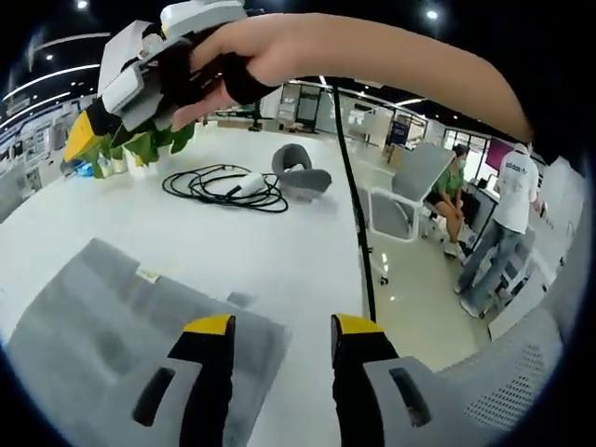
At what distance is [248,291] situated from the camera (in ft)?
0.713

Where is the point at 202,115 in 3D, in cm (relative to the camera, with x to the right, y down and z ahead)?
(-8.0, -10.1, 14.5)

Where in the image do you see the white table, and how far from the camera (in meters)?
[279, 251], 0.285 meters

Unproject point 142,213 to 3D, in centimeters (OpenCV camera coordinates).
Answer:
(-28.5, -2.6, 29.8)

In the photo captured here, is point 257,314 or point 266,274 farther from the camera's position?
point 266,274

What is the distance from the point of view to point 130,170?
42.5 cm

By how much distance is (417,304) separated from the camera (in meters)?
1.193

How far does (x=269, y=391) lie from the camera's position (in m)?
0.125

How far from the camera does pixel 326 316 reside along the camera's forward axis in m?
0.205

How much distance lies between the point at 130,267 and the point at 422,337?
148.4cm

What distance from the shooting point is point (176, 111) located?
12.8 cm

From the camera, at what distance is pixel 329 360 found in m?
0.158

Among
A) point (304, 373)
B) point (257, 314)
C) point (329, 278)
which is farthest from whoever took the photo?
point (329, 278)

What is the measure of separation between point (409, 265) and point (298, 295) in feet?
5.674

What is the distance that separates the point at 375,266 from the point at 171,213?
1.510 meters

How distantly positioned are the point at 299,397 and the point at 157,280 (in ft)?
0.662

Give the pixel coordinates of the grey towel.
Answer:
(121, 326)

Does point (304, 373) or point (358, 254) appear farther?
point (358, 254)

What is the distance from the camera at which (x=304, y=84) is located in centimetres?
486.0
